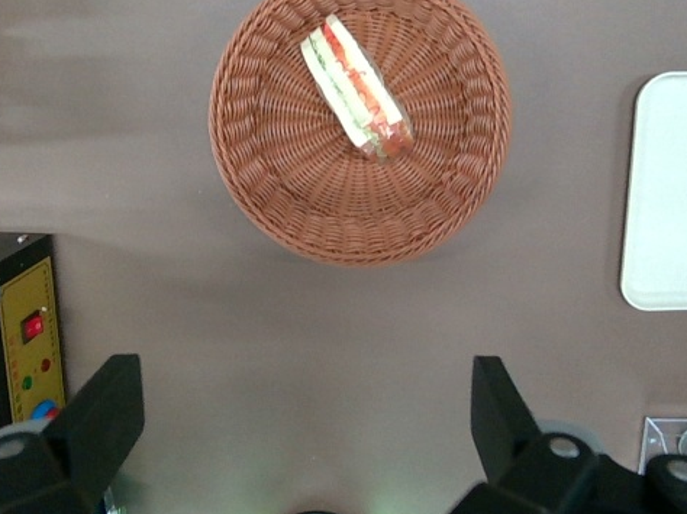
To center on the basket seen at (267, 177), the arm must translate left.
In the pointing direction, the distance still to close between the jaws and the basket is 433 mm.
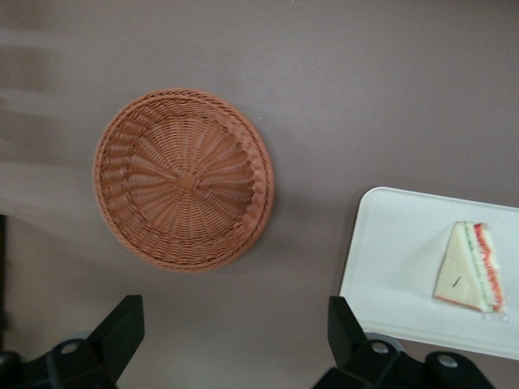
To center on the reddish-brown wicker basket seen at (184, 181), the arm must translate left.
In the pointing direction, the distance still to close between the jaws and the cream tray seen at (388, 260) is 363 mm.
